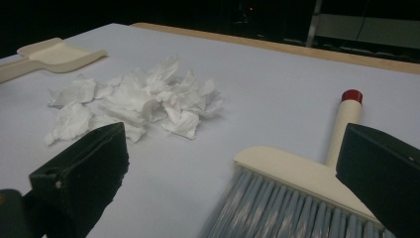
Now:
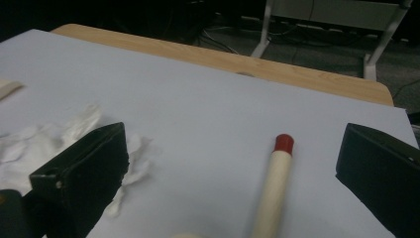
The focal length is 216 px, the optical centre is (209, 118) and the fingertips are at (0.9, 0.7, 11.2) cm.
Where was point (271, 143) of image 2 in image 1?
[336, 101]
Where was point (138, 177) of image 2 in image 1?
[212, 113]
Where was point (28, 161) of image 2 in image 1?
[117, 97]
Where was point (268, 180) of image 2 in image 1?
[339, 122]
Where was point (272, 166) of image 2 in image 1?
[342, 111]
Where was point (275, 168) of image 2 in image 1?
[346, 112]
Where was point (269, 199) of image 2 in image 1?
[341, 133]
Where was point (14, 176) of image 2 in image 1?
[108, 102]
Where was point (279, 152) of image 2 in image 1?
[350, 101]
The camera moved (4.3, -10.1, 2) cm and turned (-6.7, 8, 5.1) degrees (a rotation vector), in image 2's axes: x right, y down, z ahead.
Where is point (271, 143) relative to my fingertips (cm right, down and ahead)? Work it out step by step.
Match in image 1: (336, 101)
Lens distortion: small
Without the rotation = (336, 101) rotated by (6.7, -8, -5.1) degrees = (297, 68)
Disparity in y = 68 - 143 = -75 px
Pixels from centre = 68 - 118 = -50 px
Depth = (focal length * move down - pixels from centre * move ahead) / disparity = (216 * (-10.1) - (-50) * 2) / (-75) = (-2181.6 - (-100)) / (-75) = -2081.6 / (-75) = 27.8 cm
Right of the camera = (x - centre x) * depth / focal length = (271 - 209) * 27.8 / 216 = 8.0 cm
Down from the camera = (y - centre y) * depth / focal length = (143 - 118) * 27.8 / 216 = 3.2 cm
From the fingertips = (right, down, depth) - fingertips = (8.0, 3.2, 27.8) - (0.9, 0.7, 11.2) = (7.1, 2.5, 16.6) cm
Between the fingers? no
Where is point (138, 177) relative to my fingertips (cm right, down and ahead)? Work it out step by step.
Match in image 1: (212, 113)
Lens distortion: small
Without the rotation = (212, 113) rotated by (6.7, -8, -5.1) degrees = (180, 88)
Disparity in y = 88 - 177 = -89 px
Pixels from centre = 88 - 118 = -30 px
Depth = (focal length * move down - pixels from centre * move ahead) / disparity = (216 * (-10.1) - (-30) * 2) / (-89) = (-2181.6 - (-60)) / (-89) = -2121.6 / (-89) = 23.8 cm
Right of the camera = (x - centre x) * depth / focal length = (138 - 209) * 23.8 / 216 = -7.8 cm
Down from the camera = (y - centre y) * depth / focal length = (177 - 118) * 23.8 / 216 = 6.5 cm
From the fingertips = (right, down, depth) - fingertips = (-7.8, 6.5, 23.8) - (0.9, 0.7, 11.2) = (-8.7, 5.8, 12.6) cm
Between the fingers? no
